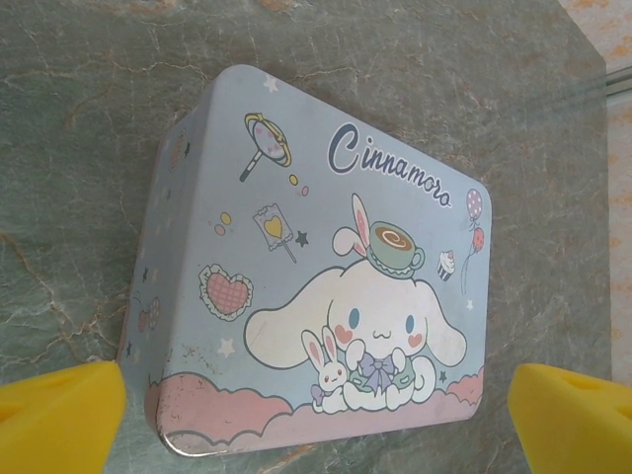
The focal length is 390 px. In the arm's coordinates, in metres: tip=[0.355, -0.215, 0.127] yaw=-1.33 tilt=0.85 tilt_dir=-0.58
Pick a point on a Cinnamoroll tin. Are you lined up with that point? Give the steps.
Cinnamoroll tin: pixel (326, 247)
Spot straight below the gripper: (237, 355)
Offset right in the image ≈ 0.036 m
Offset up in the image ≈ 0.035 m
Image right, in the arm's axes = (cos(yaw), sin(yaw)) = (cos(-1.33), sin(-1.33)) = (0.238, -0.971)
Image up, in the arm's axes = (-sin(yaw), cos(yaw)) = (0.971, 0.238)
Move = offset right × image right + offset up × image up = 0.036 × (0.238, -0.971) + 0.035 × (0.971, 0.238) = (0.043, -0.027) m
Target = tip + move = (0.355, -0.215) + (0.043, -0.027) = (0.398, -0.242) m
Distance to move = √(0.043² + (-0.027)²) = 0.051 m
Lined up (within 0.02 m)? 0.051 ≥ 0.02, so no
